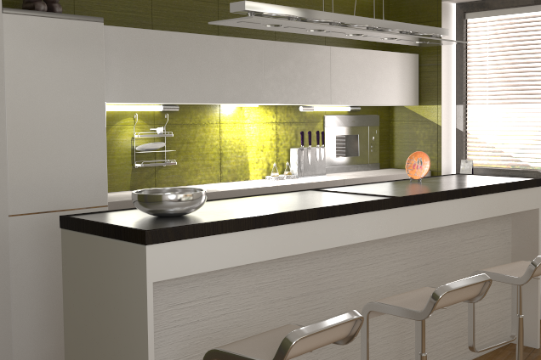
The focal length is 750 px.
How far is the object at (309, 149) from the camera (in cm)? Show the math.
Endpoints: (309, 130), (310, 164)
True size ~ 25.1 cm
Apparent size = sqrt((310 - 309)**2 + (164 - 130)**2) = 34 px
Depth = focal length * true size / apparent size = 750 * 25.1 / 34 = 553.7 cm
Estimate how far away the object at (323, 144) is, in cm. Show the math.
Endpoints: (324, 130), (324, 162)
True size ~ 24.5 cm
Apparent size = 162 - 130 = 32 px
Depth = focal length * true size / apparent size = 750 * 24.5 / 32 = 574.2 cm
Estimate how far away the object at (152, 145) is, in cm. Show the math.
Endpoints: (136, 147), (165, 144)
True size ~ 18.4 cm
Apparent size = sqrt((165 - 136)**2 + (147 - 144)**2) = 29 px
Depth = focal length * true size / apparent size = 750 * 18.4 / 29 = 475.9 cm
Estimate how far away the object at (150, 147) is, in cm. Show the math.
Endpoints: (135, 148), (165, 145)
True size ~ 19.0 cm
Apparent size = sqrt((165 - 135)**2 + (148 - 145)**2) = 30 px
Depth = focal length * true size / apparent size = 750 * 19.0 / 30 = 475.0 cm
